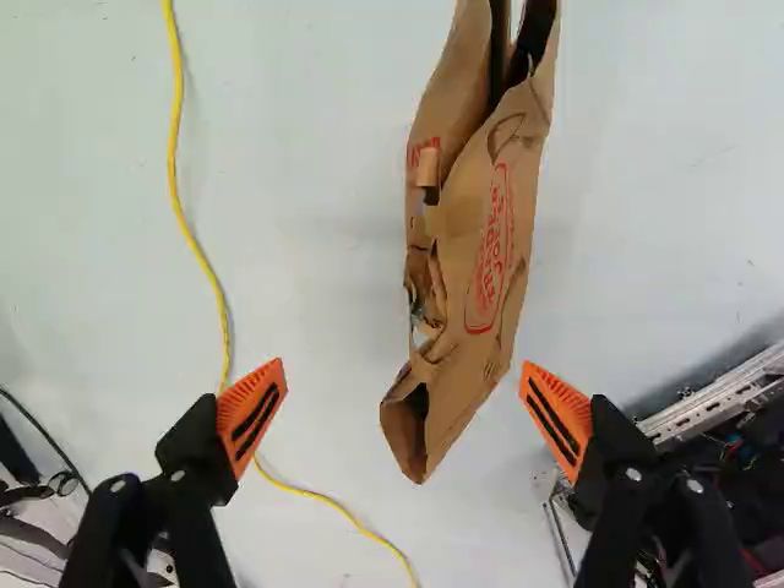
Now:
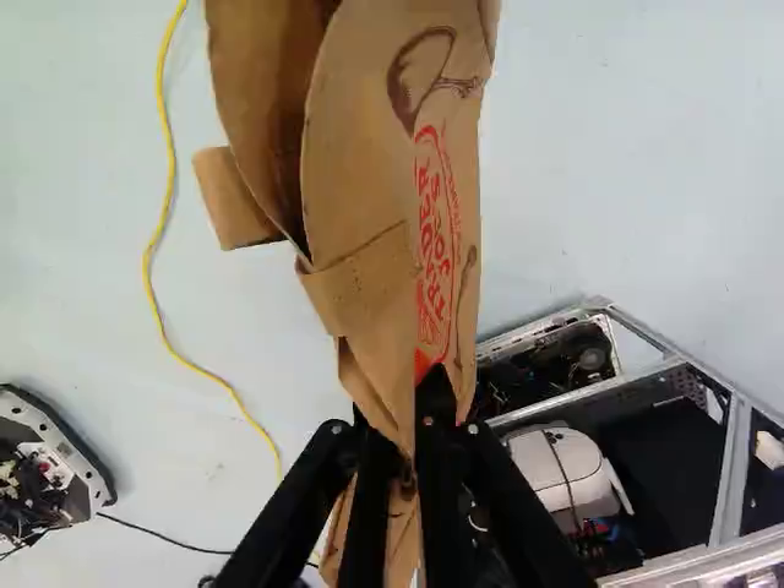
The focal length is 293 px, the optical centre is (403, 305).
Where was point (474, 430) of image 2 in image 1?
on the gripper
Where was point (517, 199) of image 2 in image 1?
[675, 213]
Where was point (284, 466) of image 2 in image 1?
[414, 570]
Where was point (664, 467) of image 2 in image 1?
out of view
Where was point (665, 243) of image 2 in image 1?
out of view
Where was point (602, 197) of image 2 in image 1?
out of view
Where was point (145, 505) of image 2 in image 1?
out of view
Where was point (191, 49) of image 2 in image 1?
[202, 164]
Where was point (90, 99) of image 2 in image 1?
[116, 252]
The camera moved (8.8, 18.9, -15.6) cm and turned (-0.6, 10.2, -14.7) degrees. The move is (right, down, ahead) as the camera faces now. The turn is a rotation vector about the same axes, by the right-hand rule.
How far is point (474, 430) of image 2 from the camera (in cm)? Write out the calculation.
In image 1: it moves with the camera, so can't triangulate
Estimated depth: about 12.3 cm
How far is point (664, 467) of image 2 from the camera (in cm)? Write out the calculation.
In image 1: out of view, so can't triangulate
Estimated depth: about 37.7 cm
